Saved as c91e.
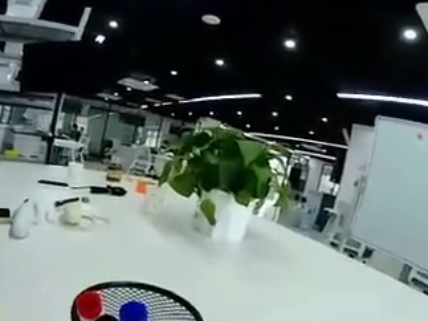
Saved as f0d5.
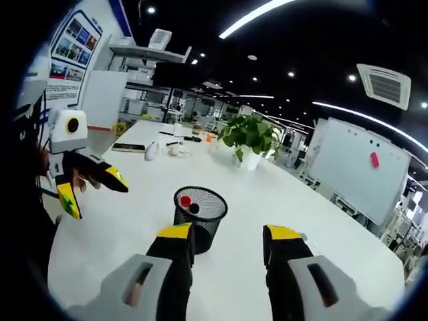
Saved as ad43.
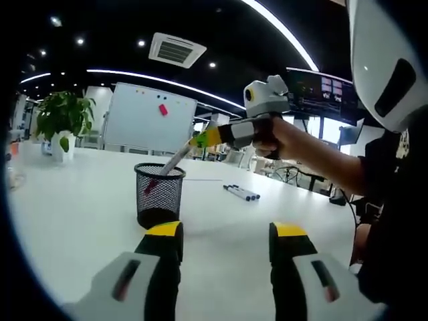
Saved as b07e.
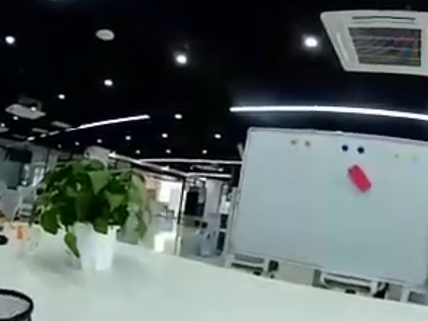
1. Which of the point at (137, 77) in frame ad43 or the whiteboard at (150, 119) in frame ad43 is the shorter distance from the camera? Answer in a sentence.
Of the point at (137, 77) in frame ad43 and the whiteboard at (150, 119) in frame ad43, the camera is closer to the whiteboard at (150, 119) in frame ad43.
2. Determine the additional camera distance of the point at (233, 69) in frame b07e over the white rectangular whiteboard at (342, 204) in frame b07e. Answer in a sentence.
The depth of the point at (233, 69) in frame b07e minus the depth of the white rectangular whiteboard at (342, 204) in frame b07e comes out to 253.9 cm.
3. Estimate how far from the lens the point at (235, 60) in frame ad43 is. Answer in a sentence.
The estimated depth of the point at (235, 60) in frame ad43 from the camera is 253.0 cm.
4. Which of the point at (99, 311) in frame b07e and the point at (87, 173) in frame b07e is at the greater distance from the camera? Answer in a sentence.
When the point at (99, 311) in frame b07e and the point at (87, 173) in frame b07e are compared by camera distance, the farther is the point at (87, 173) in frame b07e.
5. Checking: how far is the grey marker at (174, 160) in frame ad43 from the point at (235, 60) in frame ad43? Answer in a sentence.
The grey marker at (174, 160) in frame ad43 and the point at (235, 60) in frame ad43 sit about 324.8 cm from each other.
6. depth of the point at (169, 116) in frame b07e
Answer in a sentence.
The point at (169, 116) in frame b07e has a depth from the camera of 539.5 cm.
